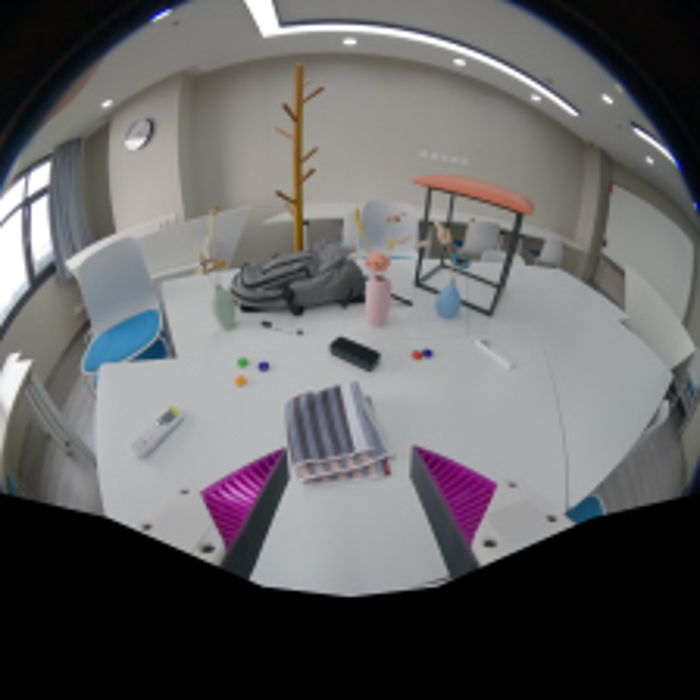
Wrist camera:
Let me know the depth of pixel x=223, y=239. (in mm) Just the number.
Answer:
1491
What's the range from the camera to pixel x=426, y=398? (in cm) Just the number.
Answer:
62.6
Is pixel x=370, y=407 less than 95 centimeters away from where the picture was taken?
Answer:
Yes.
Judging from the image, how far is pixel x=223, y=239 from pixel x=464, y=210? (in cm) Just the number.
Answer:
246.7
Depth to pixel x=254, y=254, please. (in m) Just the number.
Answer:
2.752
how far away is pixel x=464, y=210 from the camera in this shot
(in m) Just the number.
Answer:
2.564
